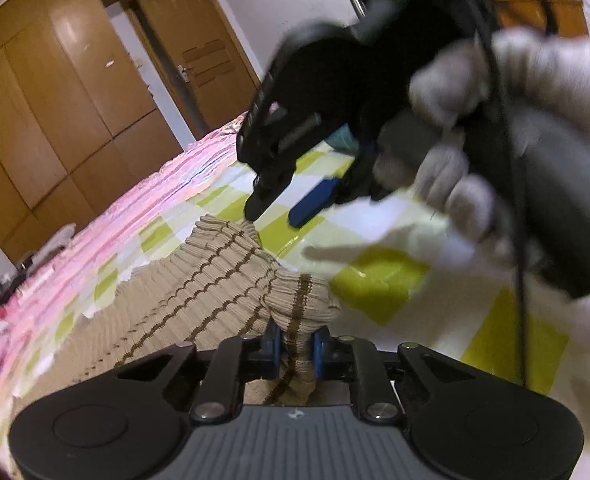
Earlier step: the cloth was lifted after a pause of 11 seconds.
Q1. Find which of point 375,123 and the green-and-white checked sheet at 376,285 lies farther from the camera.
A1. the green-and-white checked sheet at 376,285

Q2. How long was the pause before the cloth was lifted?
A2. 11 seconds

Q3. Can you tell how much farther the camera is from point 224,55 than from point 507,310? I need it in inches. Round it.
A3. roughly 93 in

Q4. what's the real distance point 375,123 to the green-and-white checked sheet at 376,285
I need it in inches. Round it.
A4. roughly 5 in

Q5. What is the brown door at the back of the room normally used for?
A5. It is used to close off or enter a room.

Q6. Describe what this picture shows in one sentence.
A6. A black gripper with blue tips pinches a beige cloth with brown stripes, while a gloved hand holds a second gripper nearby over a green-and-white checked sheet.

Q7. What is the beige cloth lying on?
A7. A green-and-white checked sheet

Q8. How far into the scene is point 267,15, counting from the camera? I need it in inches. Round it.
A8. roughly 85 in

